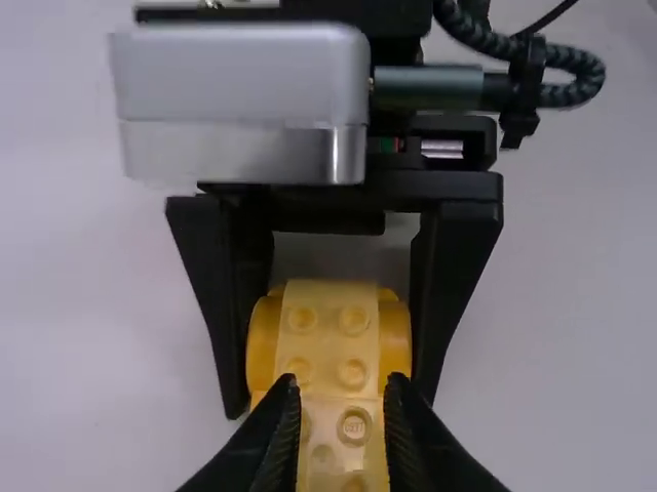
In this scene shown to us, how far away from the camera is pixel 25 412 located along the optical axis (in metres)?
0.152

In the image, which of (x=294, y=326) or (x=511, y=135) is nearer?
(x=511, y=135)

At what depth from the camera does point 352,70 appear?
0.065 meters

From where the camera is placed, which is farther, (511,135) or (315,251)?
(315,251)

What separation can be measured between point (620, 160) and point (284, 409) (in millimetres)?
238

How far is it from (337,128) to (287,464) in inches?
2.55

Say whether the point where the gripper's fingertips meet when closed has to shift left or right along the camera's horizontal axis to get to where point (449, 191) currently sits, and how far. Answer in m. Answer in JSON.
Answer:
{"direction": "right", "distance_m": 0.031}

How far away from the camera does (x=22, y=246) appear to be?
0.636 feet

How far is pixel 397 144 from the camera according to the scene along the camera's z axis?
0.395ft

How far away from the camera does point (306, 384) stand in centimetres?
11.8

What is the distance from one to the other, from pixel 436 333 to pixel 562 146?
6.57 inches

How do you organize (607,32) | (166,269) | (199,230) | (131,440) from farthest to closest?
(607,32) > (166,269) > (131,440) > (199,230)

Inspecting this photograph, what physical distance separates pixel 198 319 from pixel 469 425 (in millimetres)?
117

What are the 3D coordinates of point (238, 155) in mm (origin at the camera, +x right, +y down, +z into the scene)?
(-17, -16, 69)

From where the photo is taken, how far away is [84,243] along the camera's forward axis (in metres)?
0.195

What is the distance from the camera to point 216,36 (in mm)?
62

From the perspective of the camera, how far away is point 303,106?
65mm

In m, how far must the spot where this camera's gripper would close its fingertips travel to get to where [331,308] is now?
0.039

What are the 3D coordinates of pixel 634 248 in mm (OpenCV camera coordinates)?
(143, -1, 190)

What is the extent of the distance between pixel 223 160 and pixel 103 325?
0.138m

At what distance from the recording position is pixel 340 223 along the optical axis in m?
0.164

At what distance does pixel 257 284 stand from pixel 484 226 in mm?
84

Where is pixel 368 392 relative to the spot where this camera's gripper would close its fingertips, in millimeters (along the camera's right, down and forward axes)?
(9, 7, 23)

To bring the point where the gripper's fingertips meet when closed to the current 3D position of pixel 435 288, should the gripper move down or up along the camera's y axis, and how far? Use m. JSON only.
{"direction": "up", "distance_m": 0.023}

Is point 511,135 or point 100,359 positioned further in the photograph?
point 100,359

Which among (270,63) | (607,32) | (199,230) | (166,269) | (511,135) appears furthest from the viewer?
(607,32)

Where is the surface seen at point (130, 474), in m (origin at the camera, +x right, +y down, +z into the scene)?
(-0.073, 0.079, 0.140)
